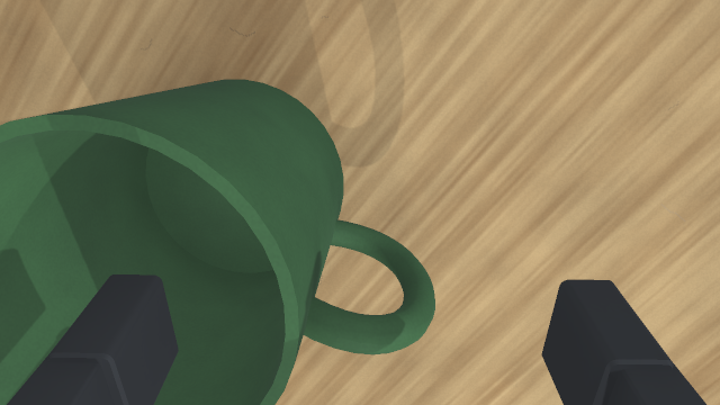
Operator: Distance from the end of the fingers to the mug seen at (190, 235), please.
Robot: Around 13.7 centimetres
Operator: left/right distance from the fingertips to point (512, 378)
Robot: 7.2 centimetres to the right
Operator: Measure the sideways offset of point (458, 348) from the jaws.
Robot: 4.5 centimetres to the right
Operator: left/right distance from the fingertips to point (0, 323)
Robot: 9.4 centimetres to the left
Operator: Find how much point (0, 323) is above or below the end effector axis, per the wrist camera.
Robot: 2.2 centimetres down
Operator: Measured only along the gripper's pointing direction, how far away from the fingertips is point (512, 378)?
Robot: Around 8.8 centimetres
